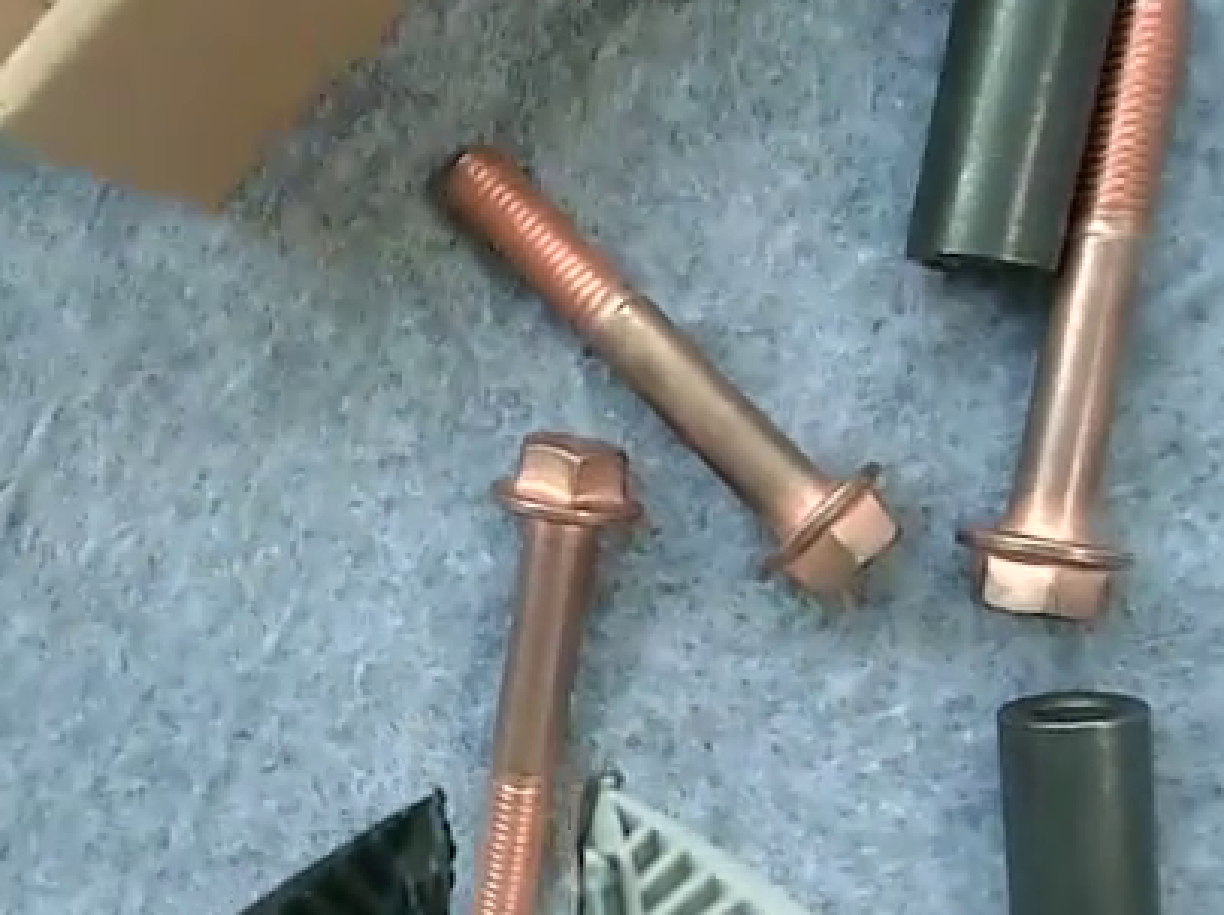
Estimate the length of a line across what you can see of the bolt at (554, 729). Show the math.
True span ~ 6.5 cm
Edge pixels: (543, 892), (574, 437)
Span in pixels = sqrt((574 - 543)**2 + (892 - 437)**2) = 456 px
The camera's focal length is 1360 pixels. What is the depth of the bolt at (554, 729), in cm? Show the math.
Distance = focal length * true span / span in pixels = 1360 * 6.5 / 456 = 19.4 cm
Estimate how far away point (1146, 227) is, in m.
0.162
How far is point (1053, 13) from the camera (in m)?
0.153
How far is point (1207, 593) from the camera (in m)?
0.170
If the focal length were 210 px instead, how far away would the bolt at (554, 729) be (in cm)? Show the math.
Distance = focal length * true span / span in pixels = 210 * 6.5 / 456 = 3.0 cm
